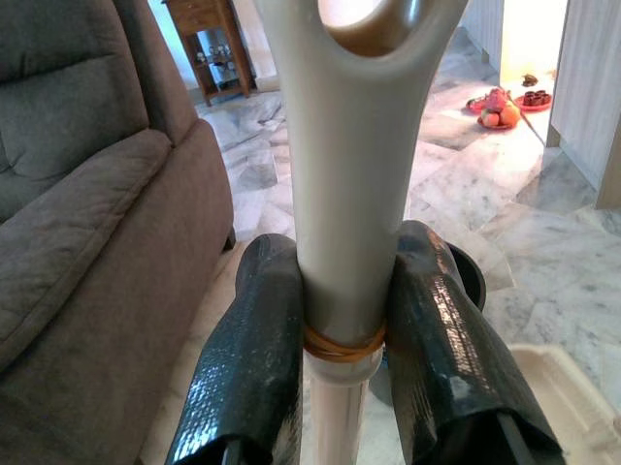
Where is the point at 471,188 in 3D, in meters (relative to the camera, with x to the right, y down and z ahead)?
(0.558, -0.151, 1.425)

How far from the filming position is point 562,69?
51.78 inches

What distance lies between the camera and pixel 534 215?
1240 mm

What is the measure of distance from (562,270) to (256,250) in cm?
115.7

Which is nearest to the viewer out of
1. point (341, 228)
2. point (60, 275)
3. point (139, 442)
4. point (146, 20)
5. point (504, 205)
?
point (341, 228)

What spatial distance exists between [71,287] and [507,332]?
3.047ft

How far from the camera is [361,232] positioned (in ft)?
0.231

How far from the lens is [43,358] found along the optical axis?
1.979 ft

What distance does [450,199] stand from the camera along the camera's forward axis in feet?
4.602

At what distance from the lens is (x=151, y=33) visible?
103.4 centimetres

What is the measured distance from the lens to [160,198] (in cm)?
94.8

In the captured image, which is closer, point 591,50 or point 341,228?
point 341,228

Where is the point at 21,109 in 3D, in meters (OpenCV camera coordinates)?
(-0.695, -0.285, 0.933)

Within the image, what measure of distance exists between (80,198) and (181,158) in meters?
0.317

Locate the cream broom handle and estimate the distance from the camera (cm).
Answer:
[340,194], 6.8 cm

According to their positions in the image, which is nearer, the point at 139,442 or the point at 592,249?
the point at 139,442

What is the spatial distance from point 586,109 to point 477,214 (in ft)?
1.422

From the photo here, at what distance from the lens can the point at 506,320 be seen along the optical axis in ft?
3.201
